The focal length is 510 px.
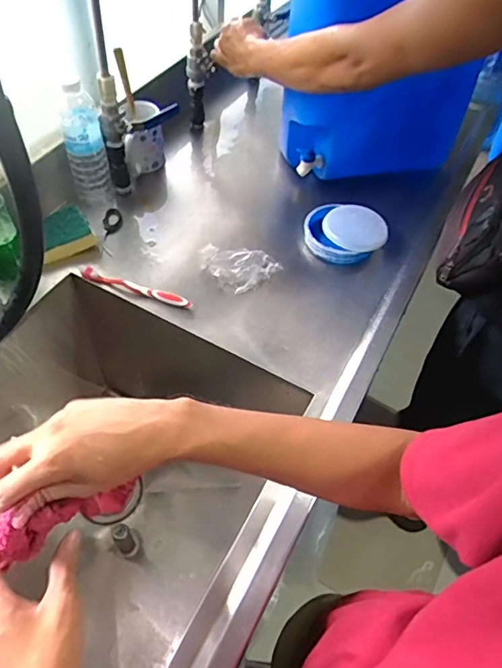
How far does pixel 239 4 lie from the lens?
1.073 metres

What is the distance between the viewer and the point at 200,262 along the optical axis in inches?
31.22

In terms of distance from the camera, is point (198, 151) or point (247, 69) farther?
point (198, 151)

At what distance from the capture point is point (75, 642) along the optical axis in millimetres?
344

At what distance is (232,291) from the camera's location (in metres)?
0.783

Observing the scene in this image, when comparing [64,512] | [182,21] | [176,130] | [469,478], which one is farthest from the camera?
[176,130]

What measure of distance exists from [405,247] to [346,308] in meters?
0.167

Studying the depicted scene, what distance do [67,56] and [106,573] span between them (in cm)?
90.2

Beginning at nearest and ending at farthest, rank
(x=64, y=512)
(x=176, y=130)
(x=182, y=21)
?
(x=64, y=512), (x=182, y=21), (x=176, y=130)

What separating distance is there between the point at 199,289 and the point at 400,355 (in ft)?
2.861

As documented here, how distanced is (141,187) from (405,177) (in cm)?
49.8

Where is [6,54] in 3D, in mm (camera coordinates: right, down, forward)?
(-439, -503, 909)

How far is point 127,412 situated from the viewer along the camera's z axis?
398mm

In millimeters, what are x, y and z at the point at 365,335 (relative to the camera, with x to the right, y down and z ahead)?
(168, 1, 745)

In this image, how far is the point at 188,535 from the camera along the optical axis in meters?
0.890

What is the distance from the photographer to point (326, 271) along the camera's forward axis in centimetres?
83.4

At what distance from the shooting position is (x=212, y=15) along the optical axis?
1107mm

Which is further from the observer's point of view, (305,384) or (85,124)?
(85,124)

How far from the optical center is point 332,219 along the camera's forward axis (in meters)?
0.828

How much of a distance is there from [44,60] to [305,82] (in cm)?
49.8

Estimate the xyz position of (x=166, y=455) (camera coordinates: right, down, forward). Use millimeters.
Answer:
(-65, 94, 391)

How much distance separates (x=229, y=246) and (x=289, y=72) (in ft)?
0.887
